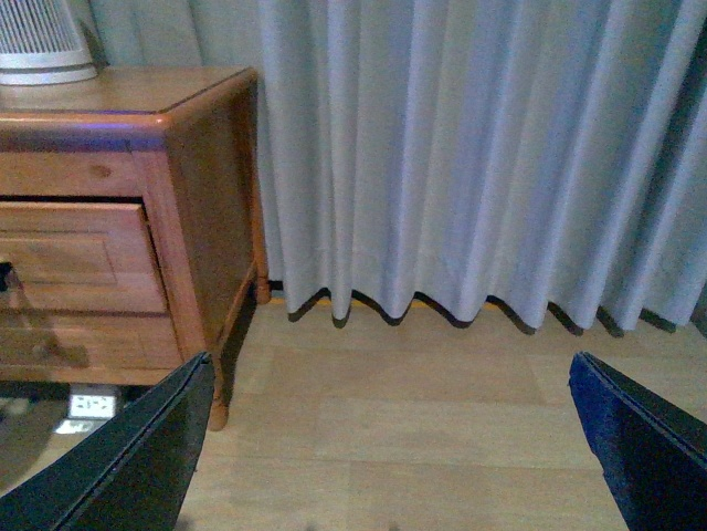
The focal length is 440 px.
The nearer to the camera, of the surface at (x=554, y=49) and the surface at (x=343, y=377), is the surface at (x=554, y=49).
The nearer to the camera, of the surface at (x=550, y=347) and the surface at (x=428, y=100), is the surface at (x=428, y=100).
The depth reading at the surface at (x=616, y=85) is 70.2 centimetres.
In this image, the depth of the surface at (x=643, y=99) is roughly 69.7 centimetres.
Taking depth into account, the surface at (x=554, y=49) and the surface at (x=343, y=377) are 66.1 centimetres apart.
